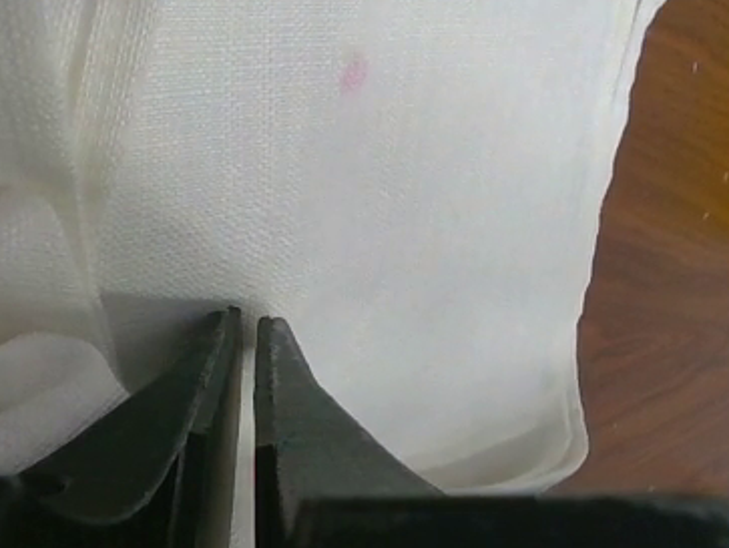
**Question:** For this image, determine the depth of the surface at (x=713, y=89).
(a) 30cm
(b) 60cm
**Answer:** (a) 30cm

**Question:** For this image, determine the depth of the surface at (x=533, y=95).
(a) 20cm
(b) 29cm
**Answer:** (a) 20cm

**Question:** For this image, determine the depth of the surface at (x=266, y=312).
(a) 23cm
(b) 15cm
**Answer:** (b) 15cm

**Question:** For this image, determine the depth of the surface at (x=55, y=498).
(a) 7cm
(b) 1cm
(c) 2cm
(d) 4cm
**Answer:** (a) 7cm

